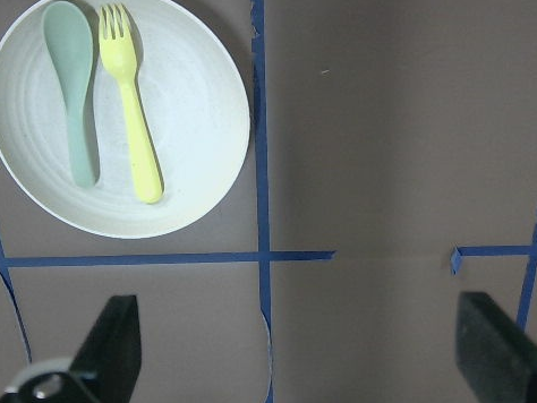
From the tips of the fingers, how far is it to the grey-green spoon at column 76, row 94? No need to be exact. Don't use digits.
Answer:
thirty centimetres
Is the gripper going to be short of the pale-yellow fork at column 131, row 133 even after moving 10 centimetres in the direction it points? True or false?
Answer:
true
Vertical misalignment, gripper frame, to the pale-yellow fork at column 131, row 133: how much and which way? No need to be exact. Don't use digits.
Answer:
up: two centimetres
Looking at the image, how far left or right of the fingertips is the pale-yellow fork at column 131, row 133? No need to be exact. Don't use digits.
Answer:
left: twelve centimetres
